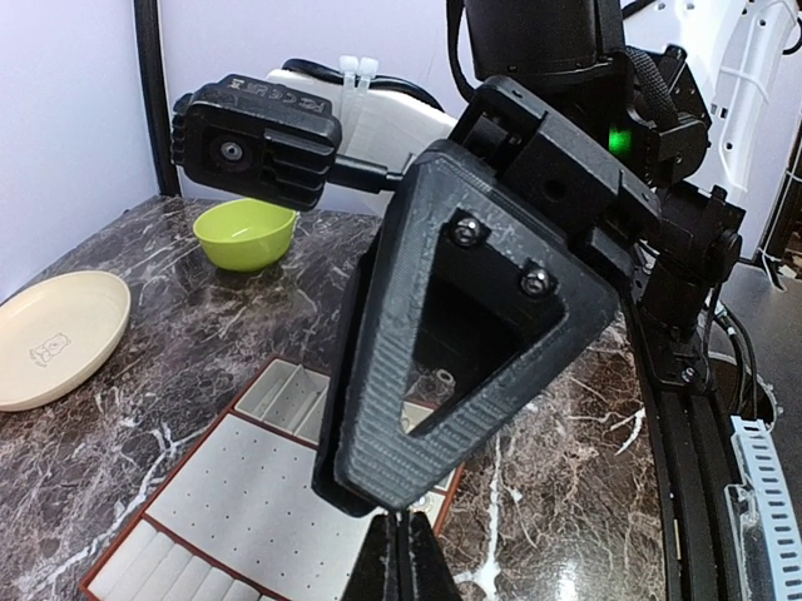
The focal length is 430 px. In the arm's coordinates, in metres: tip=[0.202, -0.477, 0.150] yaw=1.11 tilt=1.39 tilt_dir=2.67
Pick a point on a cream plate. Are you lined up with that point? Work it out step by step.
Cream plate: pixel (63, 326)
Going straight down, the gripper lands at: (400, 529)
Gap right in the picture ≈ -0.333 m
Gap up in the picture ≈ 0.230 m
Picture right, in the arm's axes = (cos(yaw), sin(yaw)) = (cos(1.11), sin(1.11)) = (0.445, 0.896)
Picture up, in the arm's axes = (-sin(yaw), cos(yaw)) = (-0.896, 0.445)
Move = gap right * picture right + gap up * picture up = -0.333 * (0.445, 0.896) + 0.230 * (-0.896, 0.445) = (-0.354, -0.196) m
Target = tip + move = (0.202, -0.477) + (-0.354, -0.196) = (-0.152, -0.673) m
Length of the move = sqrt((-0.354)^2 + (-0.196)^2) = 0.405 m
Lined up (within 0.02 m)? 0.405 >= 0.02, so no
